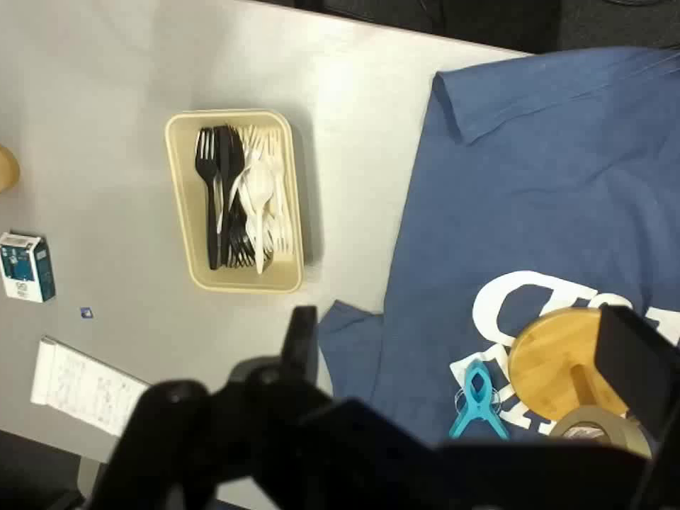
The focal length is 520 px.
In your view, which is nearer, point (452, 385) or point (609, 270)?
point (609, 270)

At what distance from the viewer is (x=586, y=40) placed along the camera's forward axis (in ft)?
3.824

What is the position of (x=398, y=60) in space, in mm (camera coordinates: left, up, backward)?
(-63, 209, -557)

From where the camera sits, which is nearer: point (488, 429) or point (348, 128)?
point (348, 128)

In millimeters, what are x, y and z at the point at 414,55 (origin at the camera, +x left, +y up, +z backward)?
(-79, 213, -552)

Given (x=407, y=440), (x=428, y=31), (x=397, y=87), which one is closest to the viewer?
(x=407, y=440)

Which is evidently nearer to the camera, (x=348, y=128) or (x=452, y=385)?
(x=348, y=128)

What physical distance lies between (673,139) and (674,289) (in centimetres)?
17.0

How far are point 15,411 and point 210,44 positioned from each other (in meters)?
0.727

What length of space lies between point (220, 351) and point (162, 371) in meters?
0.110

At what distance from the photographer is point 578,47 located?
1.174 m

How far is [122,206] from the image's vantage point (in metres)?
0.707

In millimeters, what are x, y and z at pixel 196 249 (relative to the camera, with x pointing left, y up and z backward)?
(181, 7, -664)

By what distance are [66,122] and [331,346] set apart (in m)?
0.450

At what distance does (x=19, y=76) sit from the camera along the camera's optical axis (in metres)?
0.668

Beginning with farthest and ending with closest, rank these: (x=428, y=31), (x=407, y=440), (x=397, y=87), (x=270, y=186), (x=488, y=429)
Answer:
1. (x=428, y=31)
2. (x=488, y=429)
3. (x=270, y=186)
4. (x=397, y=87)
5. (x=407, y=440)

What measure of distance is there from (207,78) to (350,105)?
174 mm

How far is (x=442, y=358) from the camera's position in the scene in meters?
0.681

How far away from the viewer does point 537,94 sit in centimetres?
52.6

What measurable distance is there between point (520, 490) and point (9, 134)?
0.801 meters

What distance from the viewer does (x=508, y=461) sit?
0.091 m

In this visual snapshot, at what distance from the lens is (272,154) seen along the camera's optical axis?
24.46 inches

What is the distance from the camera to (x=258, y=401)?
10.8cm
